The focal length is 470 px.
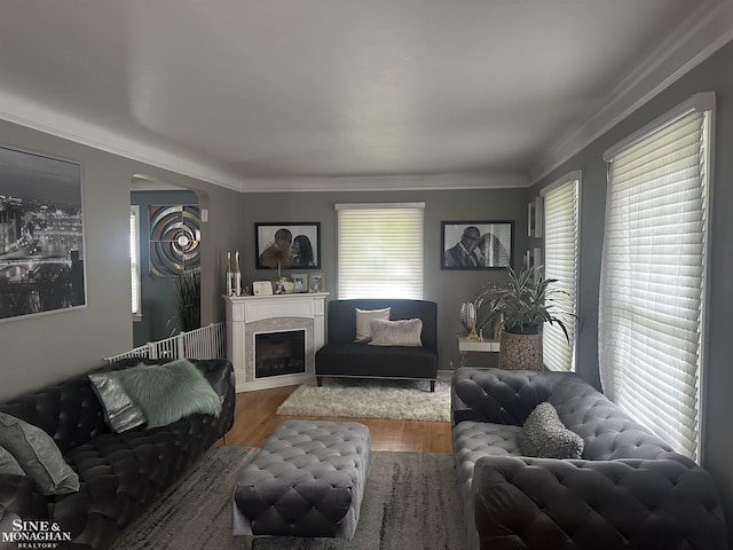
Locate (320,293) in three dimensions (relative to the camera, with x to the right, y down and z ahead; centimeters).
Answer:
(-57, 23, 580)

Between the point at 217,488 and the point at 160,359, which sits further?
the point at 160,359

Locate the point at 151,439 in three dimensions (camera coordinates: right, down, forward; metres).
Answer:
(-1.30, 0.99, 2.86)

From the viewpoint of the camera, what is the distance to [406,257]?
237 inches

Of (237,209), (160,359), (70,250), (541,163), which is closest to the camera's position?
(70,250)

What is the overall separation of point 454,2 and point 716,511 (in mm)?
2039

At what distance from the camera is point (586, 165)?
333cm

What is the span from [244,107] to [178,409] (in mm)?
2010

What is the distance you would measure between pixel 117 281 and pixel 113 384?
982 millimetres

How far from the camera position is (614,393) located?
2719 millimetres

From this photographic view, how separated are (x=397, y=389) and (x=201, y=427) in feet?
8.37

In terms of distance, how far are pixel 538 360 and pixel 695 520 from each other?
196 cm

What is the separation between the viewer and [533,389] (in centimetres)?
317

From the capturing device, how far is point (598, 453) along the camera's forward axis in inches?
85.7

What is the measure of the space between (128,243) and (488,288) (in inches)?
157

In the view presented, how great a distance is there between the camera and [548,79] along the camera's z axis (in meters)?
2.51

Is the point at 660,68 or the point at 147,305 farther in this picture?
the point at 147,305

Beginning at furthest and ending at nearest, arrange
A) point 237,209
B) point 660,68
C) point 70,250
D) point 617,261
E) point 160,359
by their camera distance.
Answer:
point 237,209 → point 160,359 → point 70,250 → point 617,261 → point 660,68

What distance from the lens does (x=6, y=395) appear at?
9.07 ft

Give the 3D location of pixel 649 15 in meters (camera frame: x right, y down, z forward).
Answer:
(1.08, -0.99, 1.80)

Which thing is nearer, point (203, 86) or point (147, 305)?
point (203, 86)

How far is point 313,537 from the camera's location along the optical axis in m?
2.47

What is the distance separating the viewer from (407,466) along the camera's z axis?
3.46 meters
